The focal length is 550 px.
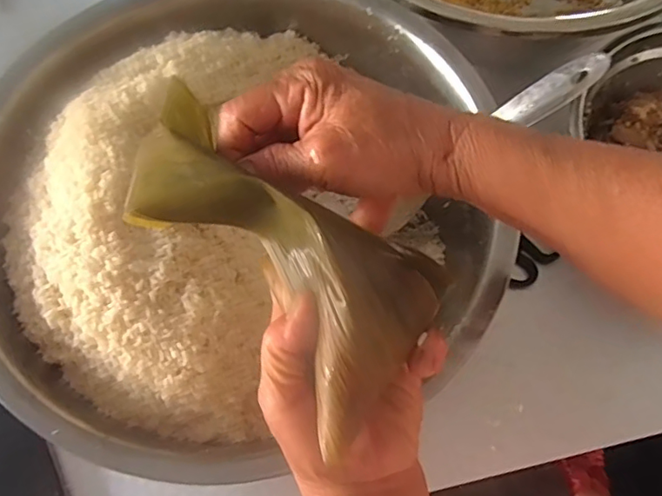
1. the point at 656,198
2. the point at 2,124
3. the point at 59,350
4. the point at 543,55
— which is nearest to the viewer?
the point at 656,198

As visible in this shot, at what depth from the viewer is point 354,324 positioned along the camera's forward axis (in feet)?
0.74

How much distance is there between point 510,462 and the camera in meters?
0.41

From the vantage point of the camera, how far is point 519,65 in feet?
1.79

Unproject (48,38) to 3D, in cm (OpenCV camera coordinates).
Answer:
(-22.3, -16.6, 42.4)

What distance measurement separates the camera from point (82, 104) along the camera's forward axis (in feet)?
1.23

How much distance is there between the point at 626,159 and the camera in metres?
0.24

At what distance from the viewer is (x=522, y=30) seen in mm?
434

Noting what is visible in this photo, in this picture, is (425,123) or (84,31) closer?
(425,123)

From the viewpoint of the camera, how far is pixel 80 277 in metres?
0.33

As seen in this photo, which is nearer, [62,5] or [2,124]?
[2,124]

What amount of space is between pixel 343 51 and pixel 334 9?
0.125 feet

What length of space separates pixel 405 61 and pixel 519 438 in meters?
0.30

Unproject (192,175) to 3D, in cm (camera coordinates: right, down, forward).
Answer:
(-6.2, -3.2, 24.3)

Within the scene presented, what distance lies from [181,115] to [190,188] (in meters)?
0.06

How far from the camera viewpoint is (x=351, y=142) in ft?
0.81

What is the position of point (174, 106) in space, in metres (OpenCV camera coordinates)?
(-0.083, -0.075, 0.287)

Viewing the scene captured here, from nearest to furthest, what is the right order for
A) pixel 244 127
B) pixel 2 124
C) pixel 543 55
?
1. pixel 244 127
2. pixel 2 124
3. pixel 543 55

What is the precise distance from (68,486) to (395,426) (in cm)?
26.7

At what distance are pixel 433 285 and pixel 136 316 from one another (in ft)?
0.58

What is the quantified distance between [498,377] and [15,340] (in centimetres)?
34.6

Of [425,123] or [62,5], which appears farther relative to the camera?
[62,5]

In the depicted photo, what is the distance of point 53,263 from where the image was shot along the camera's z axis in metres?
0.34
